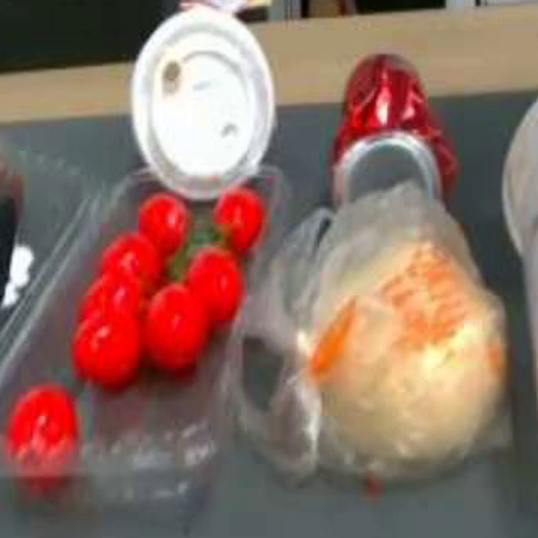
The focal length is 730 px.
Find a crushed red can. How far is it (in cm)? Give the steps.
Location: (391, 139)
Opposite edges: (337, 131), (438, 123)
Size in pixels = sqrt((438 - 337)^2 + (131 - 123)^2) = 101 px
Actual size: about 5.8 cm
Distance = focal length * actual size / size in pixels = 730 * 5.8 / 101 = 41.9 cm
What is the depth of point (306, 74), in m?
0.67
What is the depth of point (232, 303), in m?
0.35
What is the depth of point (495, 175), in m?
0.46
